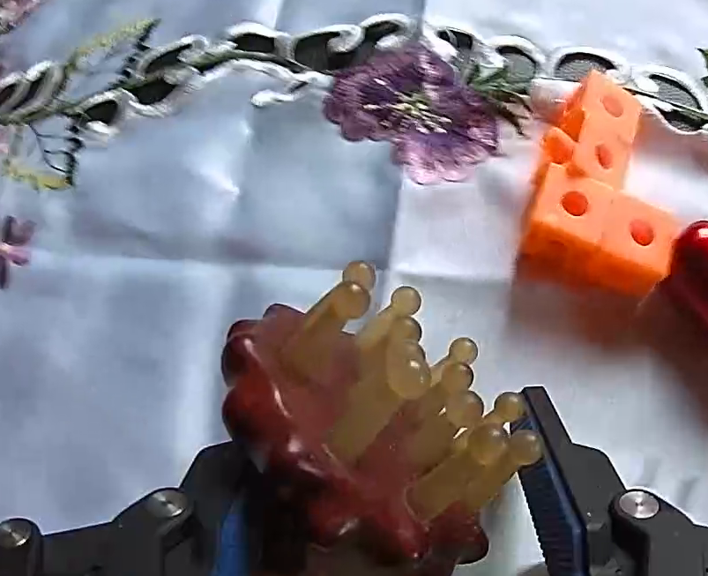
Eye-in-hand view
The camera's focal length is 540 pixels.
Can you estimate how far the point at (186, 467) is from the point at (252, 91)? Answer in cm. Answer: 12.7 cm
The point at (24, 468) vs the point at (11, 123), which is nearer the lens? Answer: The point at (24, 468)
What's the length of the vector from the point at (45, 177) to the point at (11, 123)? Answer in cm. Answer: 4.8 cm
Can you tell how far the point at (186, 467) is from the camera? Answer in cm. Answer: 13.1 cm
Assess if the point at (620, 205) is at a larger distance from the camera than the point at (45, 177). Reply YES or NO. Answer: NO
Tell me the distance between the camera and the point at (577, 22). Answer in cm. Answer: 18.5 cm
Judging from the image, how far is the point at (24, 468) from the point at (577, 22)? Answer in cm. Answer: 25.1 cm
